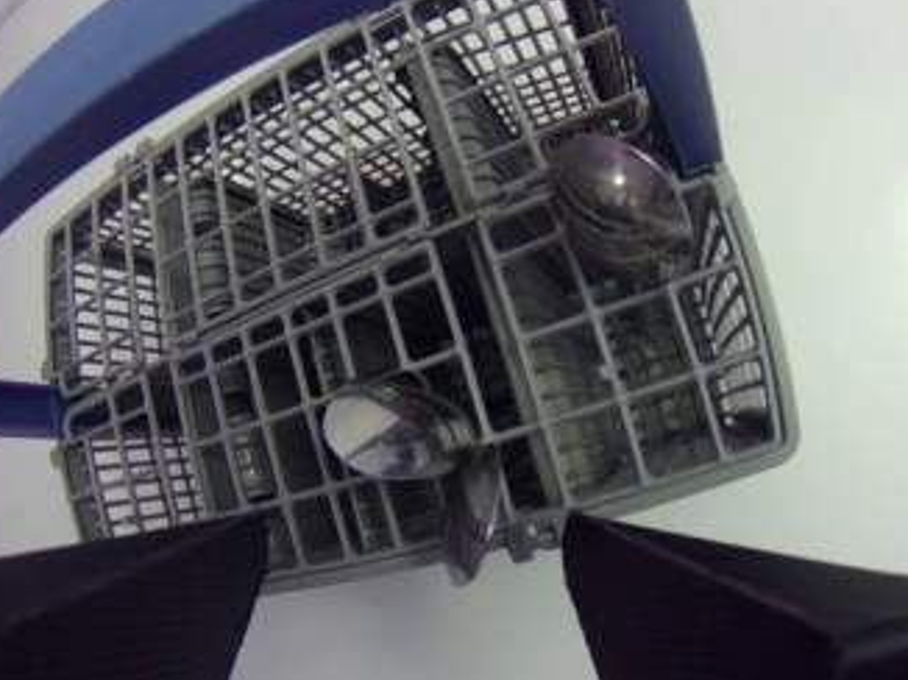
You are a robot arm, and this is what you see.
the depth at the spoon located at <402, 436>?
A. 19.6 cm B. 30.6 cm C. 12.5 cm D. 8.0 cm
C
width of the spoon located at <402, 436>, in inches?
0.8 in
